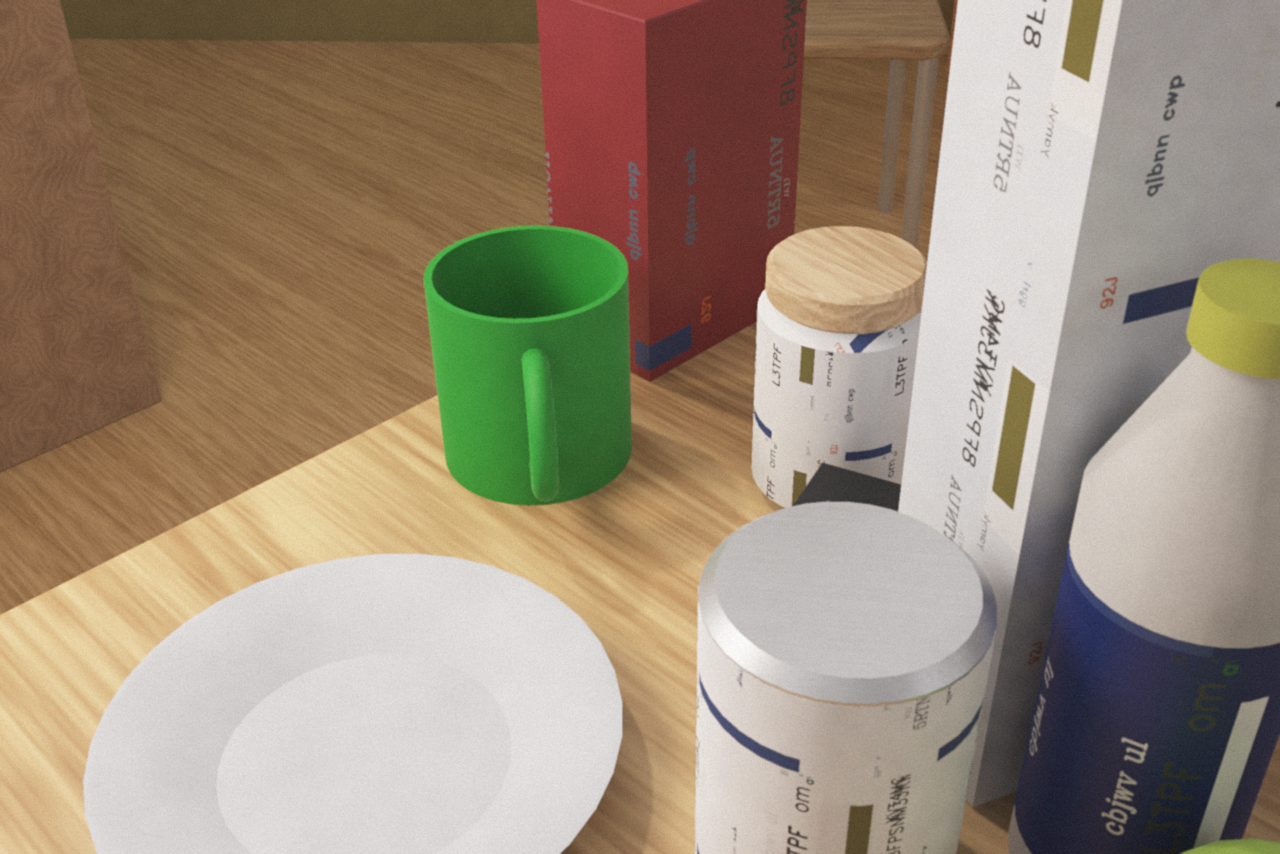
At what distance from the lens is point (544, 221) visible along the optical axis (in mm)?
2569

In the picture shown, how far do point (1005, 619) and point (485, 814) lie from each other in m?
0.17

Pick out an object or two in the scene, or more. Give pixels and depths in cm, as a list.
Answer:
- plate [361,719]: 44.8 cm
- mug [532,360]: 49.6 cm

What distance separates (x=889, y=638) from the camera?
32.4cm

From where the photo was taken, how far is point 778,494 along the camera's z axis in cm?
53.3

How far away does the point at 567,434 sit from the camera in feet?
1.74

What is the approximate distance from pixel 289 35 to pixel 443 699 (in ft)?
10.66

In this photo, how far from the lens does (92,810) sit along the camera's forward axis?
1.313ft

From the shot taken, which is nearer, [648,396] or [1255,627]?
[1255,627]

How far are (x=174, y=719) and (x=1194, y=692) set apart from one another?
304 mm

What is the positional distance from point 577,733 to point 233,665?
0.401 ft

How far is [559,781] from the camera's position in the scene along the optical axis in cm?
41.4

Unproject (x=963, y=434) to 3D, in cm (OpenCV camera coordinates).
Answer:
(8.8, 0.2, 37.4)

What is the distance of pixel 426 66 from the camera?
3261 mm

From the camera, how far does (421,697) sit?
456 millimetres

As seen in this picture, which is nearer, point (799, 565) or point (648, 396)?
point (799, 565)

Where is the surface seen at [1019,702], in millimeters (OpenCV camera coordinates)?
(110, 80, 399)
